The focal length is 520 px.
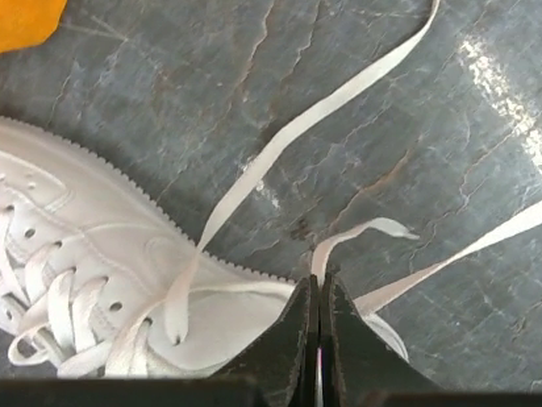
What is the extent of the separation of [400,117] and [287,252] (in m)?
0.09

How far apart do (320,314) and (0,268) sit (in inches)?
6.15

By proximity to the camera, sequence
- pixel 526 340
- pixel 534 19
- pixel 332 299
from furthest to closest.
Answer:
pixel 526 340 → pixel 534 19 → pixel 332 299

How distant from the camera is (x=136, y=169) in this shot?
0.28 metres

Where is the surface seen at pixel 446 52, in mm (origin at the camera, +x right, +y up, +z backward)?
(89, 77, -256)

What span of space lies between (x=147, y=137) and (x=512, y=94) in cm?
19.1

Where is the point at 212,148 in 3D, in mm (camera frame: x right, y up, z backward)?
(-30, 29, -276)

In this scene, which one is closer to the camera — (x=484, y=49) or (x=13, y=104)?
(x=484, y=49)

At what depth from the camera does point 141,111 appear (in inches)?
10.84

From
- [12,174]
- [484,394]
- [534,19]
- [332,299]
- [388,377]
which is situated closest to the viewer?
[484,394]

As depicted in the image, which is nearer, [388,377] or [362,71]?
[388,377]

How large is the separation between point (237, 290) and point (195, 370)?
4.1 centimetres

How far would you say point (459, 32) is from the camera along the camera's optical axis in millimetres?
254

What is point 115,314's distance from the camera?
0.19 m

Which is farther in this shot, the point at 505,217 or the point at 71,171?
the point at 505,217

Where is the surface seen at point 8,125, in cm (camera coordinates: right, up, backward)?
(-12.2, 3.6, -25.6)

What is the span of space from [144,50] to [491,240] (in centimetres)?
20.8

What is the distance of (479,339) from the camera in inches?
11.11

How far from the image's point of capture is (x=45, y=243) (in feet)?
0.69

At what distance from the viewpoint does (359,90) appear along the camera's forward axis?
26.2 cm

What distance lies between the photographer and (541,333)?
0.28 meters

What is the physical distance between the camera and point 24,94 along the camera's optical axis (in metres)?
0.28
